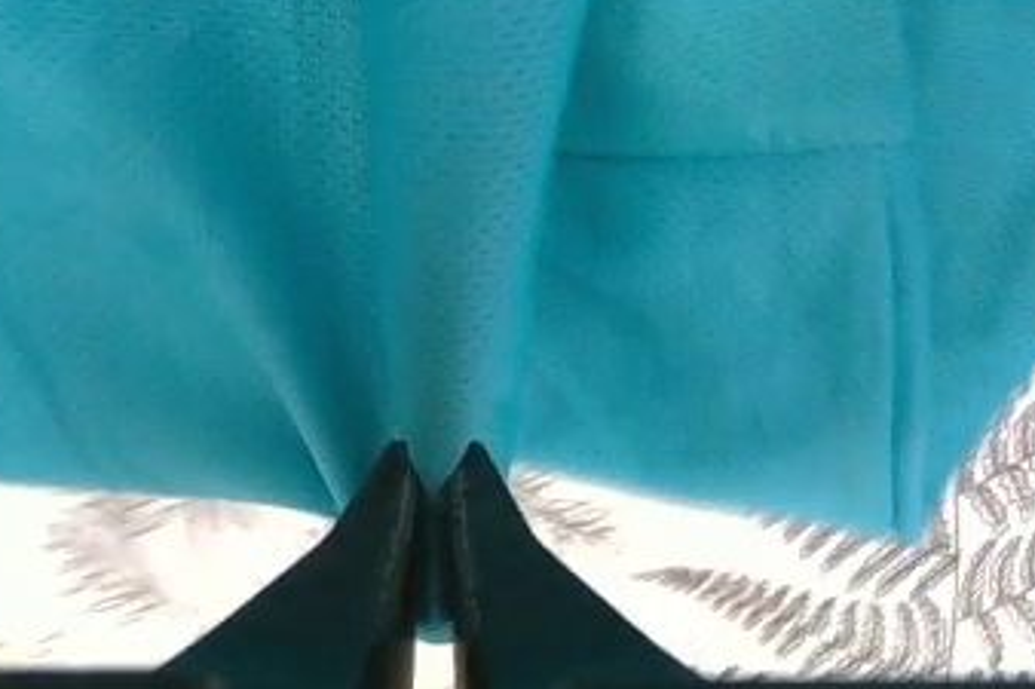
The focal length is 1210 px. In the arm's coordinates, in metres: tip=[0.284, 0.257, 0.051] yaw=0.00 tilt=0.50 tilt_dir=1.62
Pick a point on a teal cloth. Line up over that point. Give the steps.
Teal cloth: at (148, 29)
Spot straight below the gripper: (437, 432)
Gap right in the image: about -0.039 m
Gap up in the image: about 0.050 m
Image right, in the arm's axes = (cos(yaw), sin(yaw)) = (cos(0.00), sin(0.00)) = (1.000, 0.000)
Image up, in the arm's axes = (-sin(yaw), cos(yaw)) = (0.000, 1.000)
Move = gap right * image right + gap up * image up = -0.039 * (1.000, 0.000) + 0.050 * (0.000, 1.000) = (-0.039, 0.050) m
New position = tip + move = (0.284, 0.257) + (-0.039, 0.050) = (0.245, 0.307) m
Distance to move = sqrt((-0.039)^2 + 0.050^2) = 0.063 m
Already lined up (within 0.02 m)? 0.063 >= 0.02, so no
